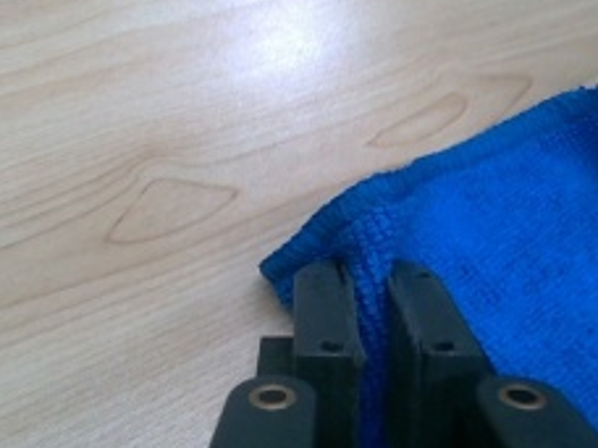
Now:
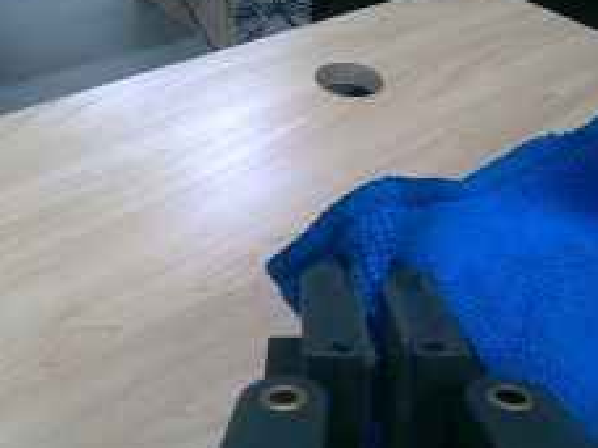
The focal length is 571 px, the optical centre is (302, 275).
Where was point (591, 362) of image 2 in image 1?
moved
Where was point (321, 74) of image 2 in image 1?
out of view
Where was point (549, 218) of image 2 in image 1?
moved
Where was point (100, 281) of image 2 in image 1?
[204, 105]
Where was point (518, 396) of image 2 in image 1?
on the gripper
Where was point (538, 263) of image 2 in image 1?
moved
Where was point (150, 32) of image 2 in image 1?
out of view
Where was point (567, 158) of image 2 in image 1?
moved
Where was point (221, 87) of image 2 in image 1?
out of view
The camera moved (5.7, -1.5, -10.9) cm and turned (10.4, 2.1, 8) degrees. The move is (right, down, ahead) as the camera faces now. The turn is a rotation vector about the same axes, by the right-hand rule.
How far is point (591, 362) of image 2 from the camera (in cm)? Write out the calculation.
Same point in image 1: it moved, so can't triangulate
Depth ≈ 11.7 cm
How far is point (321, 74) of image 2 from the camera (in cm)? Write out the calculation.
Same point in image 1: out of view, so can't triangulate
Depth ≈ 40.6 cm
